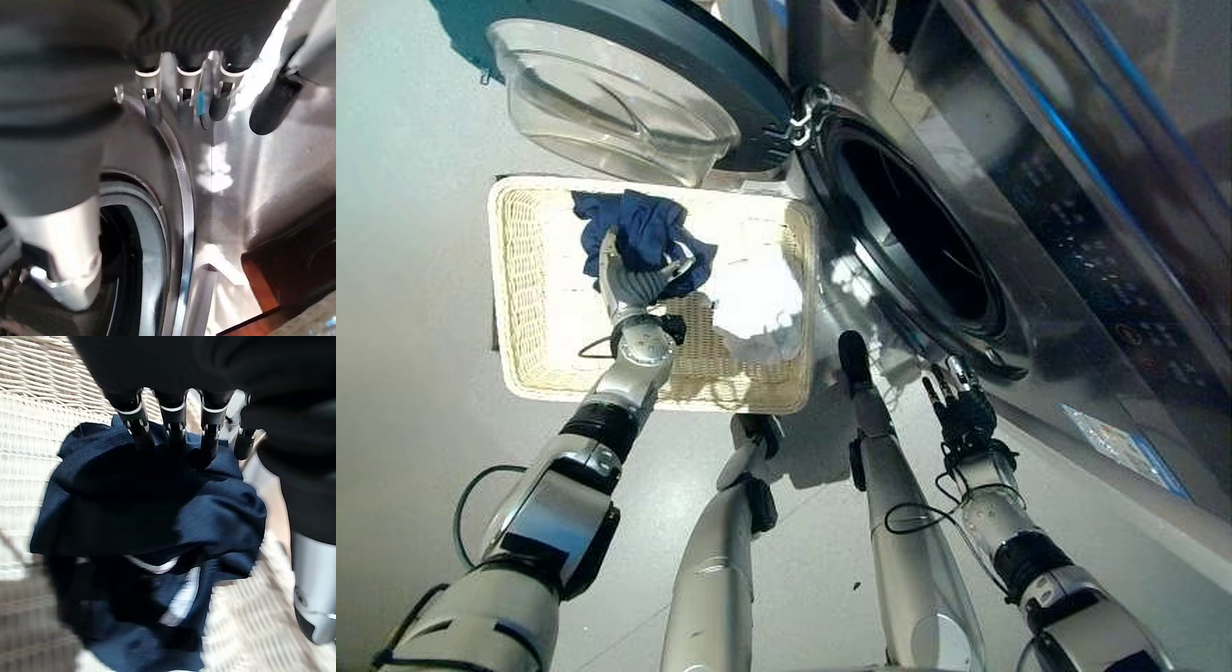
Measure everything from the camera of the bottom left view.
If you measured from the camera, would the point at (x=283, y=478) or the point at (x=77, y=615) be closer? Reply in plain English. Comparing the point at (x=283, y=478) with the point at (x=77, y=615), the nearer to the camera is the point at (x=283, y=478).
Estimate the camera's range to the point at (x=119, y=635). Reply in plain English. From the look of it, the point at (x=119, y=635) is 16 cm from the camera.
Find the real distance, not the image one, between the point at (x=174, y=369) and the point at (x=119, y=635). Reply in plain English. The point at (x=174, y=369) and the point at (x=119, y=635) sit about 17 cm from each other.
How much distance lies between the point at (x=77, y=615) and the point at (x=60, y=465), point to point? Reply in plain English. The Euclidean distance from the point at (x=77, y=615) to the point at (x=60, y=465) measures 11 cm.
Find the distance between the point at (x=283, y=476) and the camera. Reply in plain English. From the look of it, the point at (x=283, y=476) is 7 cm from the camera.
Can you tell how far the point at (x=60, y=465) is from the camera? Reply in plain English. From the lens, the point at (x=60, y=465) is about 16 cm away.
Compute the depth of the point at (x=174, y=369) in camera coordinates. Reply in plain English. The estimated depth of the point at (x=174, y=369) from the camera is 7 cm.
